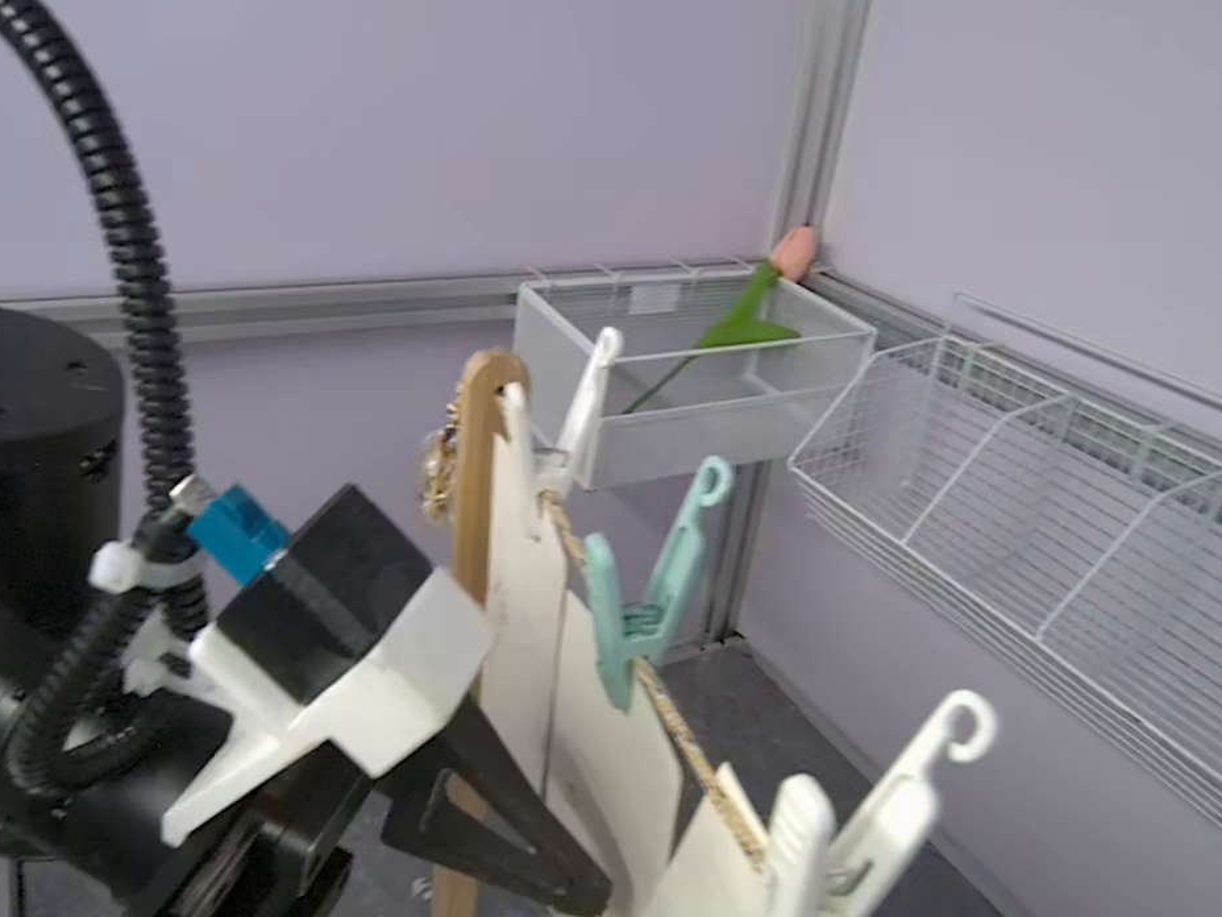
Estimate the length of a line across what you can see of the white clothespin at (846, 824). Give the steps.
Physical span ≈ 3.1 cm
Edge pixels: (787, 780), (904, 868)
Span in pixels = √((904 - 787)² + (868 - 780)²) = 146 px
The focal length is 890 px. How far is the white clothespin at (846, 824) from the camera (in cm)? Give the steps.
Distance from the camera = focal length × physical span / span in pixels = 890 × 3.1 / 146 = 18.9 cm
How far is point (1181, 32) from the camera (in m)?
0.553
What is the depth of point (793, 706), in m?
0.933
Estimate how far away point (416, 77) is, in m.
0.624
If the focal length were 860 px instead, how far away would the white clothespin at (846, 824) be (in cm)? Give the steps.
Distance from the camera = focal length × physical span / span in pixels = 860 × 3.1 / 146 = 18.3 cm
